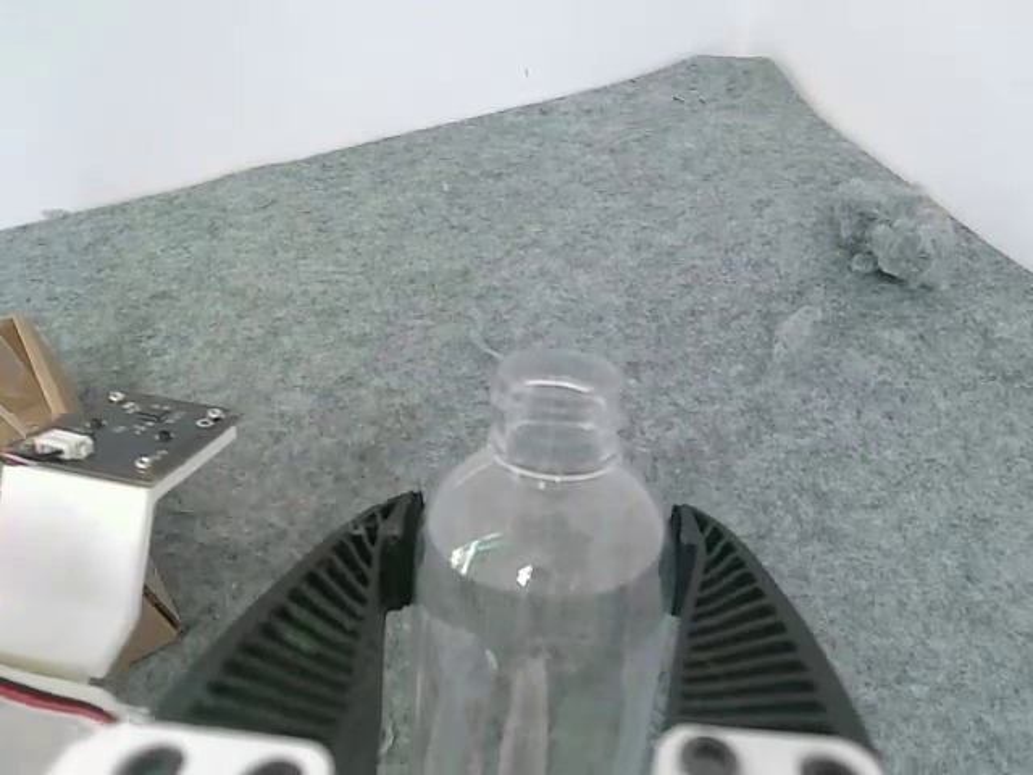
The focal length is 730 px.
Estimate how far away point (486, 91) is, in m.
0.597
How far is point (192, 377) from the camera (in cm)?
37.7
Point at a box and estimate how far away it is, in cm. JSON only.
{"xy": [26, 351], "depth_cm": 33.1}
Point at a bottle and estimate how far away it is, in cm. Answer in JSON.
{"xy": [543, 585], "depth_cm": 12.1}
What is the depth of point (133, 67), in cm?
46.0
